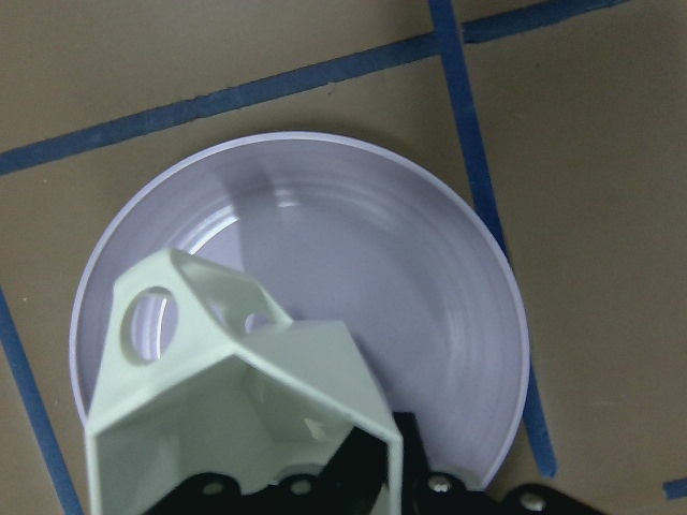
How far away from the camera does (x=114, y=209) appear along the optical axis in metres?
0.232

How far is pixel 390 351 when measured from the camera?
236 mm

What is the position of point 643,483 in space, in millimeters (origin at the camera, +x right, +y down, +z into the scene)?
(148, 113, 247)

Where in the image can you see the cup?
[242,377]

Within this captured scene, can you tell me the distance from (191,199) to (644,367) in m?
0.227

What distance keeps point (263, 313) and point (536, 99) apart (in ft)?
0.509

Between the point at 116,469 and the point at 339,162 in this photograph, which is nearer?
the point at 116,469

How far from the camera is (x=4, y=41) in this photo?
221 millimetres

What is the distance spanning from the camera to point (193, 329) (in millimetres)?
161

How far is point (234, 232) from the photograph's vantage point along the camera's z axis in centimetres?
22.8

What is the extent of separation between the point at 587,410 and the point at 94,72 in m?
0.280

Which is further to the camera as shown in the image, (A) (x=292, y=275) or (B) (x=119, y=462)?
(A) (x=292, y=275)

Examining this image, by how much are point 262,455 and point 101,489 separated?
0.067 metres

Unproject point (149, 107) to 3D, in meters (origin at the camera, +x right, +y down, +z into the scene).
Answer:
(-0.090, -0.067, 0.225)

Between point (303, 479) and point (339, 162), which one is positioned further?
point (339, 162)

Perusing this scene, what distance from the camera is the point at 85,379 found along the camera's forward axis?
22.3 centimetres

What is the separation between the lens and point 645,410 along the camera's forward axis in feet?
0.792

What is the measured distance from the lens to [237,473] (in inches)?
7.48

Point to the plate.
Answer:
(429, 268)
